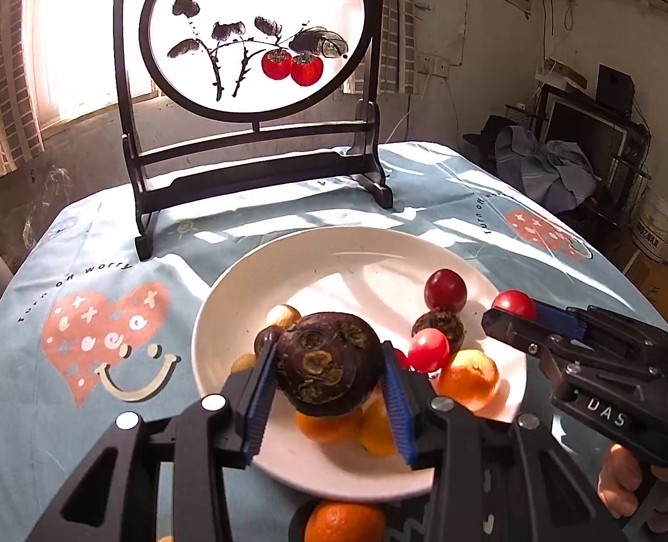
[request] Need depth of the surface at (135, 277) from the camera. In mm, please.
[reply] 279 millimetres.
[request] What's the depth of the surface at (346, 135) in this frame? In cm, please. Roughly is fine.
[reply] 105 centimetres.
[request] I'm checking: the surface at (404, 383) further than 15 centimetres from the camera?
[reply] Nope.
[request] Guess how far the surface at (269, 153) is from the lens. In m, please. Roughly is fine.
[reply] 0.96 metres.
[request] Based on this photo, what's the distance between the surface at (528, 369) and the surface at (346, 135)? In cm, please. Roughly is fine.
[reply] 104 centimetres.
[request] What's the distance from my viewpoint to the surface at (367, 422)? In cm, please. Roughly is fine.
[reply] 15 centimetres.
